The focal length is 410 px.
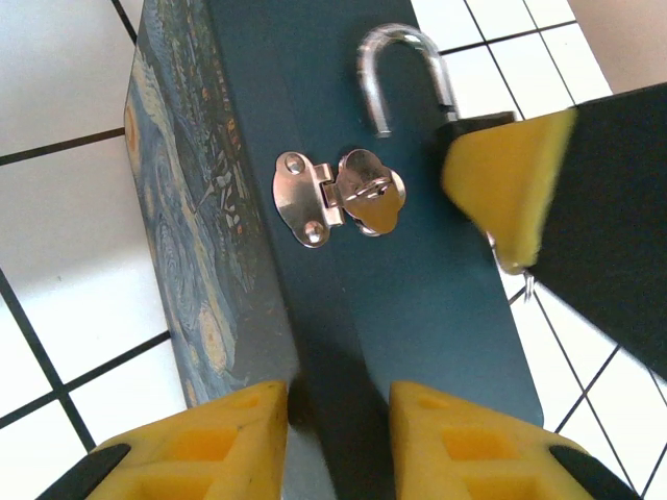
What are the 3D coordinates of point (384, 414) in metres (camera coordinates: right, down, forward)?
(0.011, 0.035, 0.089)

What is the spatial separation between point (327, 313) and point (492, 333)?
0.187ft

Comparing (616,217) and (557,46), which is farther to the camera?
(557,46)

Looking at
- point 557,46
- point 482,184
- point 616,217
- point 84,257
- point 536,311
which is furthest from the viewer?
point 557,46

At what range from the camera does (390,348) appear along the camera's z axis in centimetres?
10.0

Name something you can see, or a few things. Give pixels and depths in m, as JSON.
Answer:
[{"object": "box", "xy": [417, 292], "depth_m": 0.107}, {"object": "padlock", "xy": [401, 73], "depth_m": 0.121}]

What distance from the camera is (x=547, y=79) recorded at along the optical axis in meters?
0.416

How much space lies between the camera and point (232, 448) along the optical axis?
63 mm

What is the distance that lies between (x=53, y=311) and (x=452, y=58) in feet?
1.108

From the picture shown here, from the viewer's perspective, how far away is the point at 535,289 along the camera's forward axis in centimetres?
33.0

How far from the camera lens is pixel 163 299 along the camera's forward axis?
0.191 metres

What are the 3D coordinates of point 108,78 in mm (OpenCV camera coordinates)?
(-112, -87, 205)

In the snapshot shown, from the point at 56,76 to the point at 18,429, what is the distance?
0.513 ft

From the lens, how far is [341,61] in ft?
0.364

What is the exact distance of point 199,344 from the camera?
0.151 m

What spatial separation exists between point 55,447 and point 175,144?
13.1 centimetres

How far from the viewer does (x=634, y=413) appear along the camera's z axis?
358 millimetres

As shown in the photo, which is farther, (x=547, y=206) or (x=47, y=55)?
(x=47, y=55)
